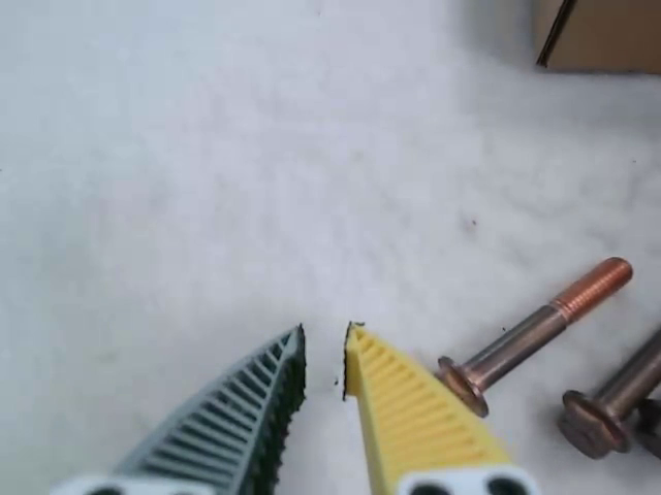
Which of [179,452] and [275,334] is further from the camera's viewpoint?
[275,334]

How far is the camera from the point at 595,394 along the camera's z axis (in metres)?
0.141

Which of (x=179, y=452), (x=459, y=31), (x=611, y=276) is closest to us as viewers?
(x=179, y=452)

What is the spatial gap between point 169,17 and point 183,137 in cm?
6.8

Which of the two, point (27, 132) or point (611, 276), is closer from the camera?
point (611, 276)

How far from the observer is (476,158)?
181 millimetres

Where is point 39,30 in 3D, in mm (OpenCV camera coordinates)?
(-144, -108, 230)

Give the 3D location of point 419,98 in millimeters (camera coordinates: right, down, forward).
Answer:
(36, -62, 192)

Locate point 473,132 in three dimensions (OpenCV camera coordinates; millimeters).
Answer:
(56, -46, 184)

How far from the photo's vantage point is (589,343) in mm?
154

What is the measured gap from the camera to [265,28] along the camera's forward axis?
214 mm

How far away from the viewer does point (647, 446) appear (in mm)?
136

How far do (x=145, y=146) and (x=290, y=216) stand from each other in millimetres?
73

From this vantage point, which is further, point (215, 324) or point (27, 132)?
point (27, 132)

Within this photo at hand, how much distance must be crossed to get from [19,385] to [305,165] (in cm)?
13.5

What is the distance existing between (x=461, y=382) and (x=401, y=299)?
0.036 metres

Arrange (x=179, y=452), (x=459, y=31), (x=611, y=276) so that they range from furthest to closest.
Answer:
1. (x=459, y=31)
2. (x=611, y=276)
3. (x=179, y=452)

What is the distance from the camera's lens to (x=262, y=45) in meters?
0.211

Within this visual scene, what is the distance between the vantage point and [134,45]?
0.219 m

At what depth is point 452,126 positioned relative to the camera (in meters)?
0.186

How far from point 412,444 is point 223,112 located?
159mm

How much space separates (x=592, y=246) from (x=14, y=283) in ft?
0.719

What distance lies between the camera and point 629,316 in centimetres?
15.6
